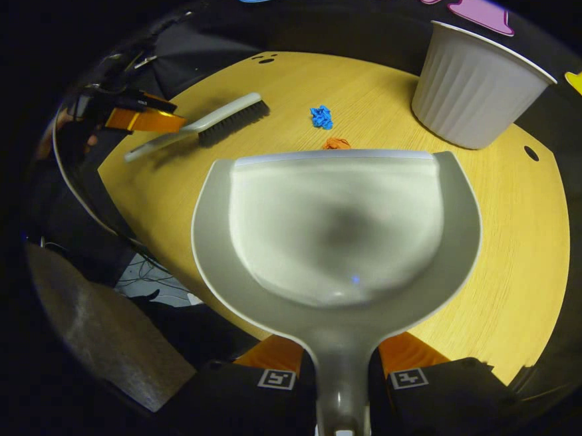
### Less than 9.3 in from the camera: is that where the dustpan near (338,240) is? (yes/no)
yes

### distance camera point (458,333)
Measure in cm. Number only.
15.6

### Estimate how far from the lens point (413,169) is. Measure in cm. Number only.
15.3

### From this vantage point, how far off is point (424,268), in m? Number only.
0.131

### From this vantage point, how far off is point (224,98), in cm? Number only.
42.9

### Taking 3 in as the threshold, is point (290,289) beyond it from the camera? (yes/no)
yes

